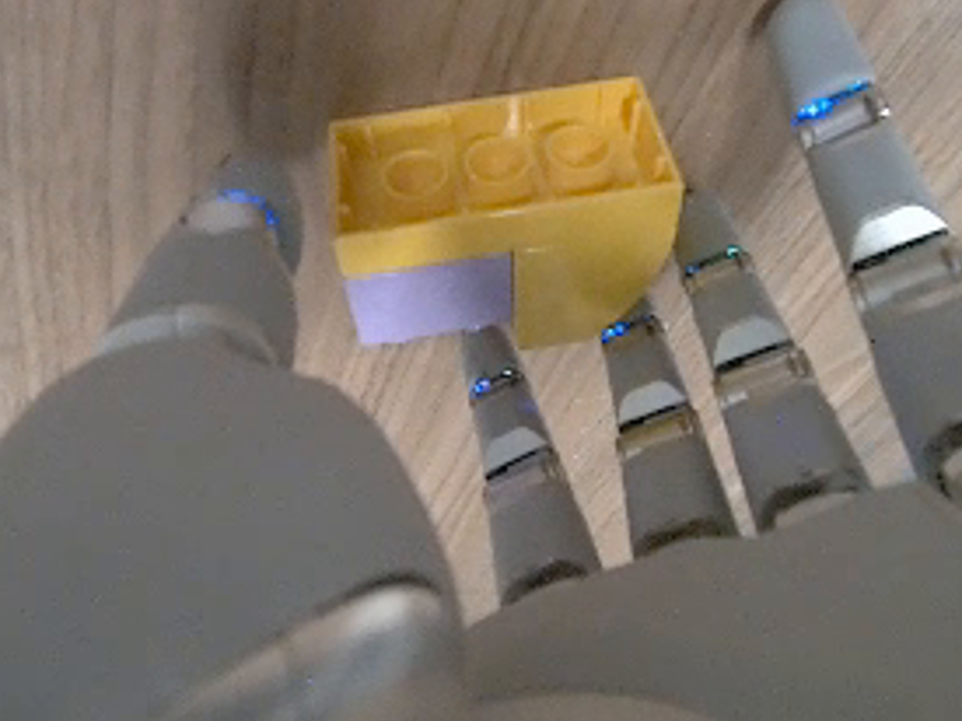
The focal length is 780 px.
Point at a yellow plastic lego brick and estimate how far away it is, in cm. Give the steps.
Location: (533, 176)
Opposite edges: (336, 247), (678, 198)
Size in pixels = sqrt((678 - 336)^2 + (247 - 198)^2) = 345 px
Real size: about 6.1 cm
Depth = focal length * real size / size in pixels = 780 * 6.1 / 345 = 13.8 cm
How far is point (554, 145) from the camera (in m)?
0.148
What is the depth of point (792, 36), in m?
0.139
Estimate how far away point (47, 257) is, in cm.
16.9
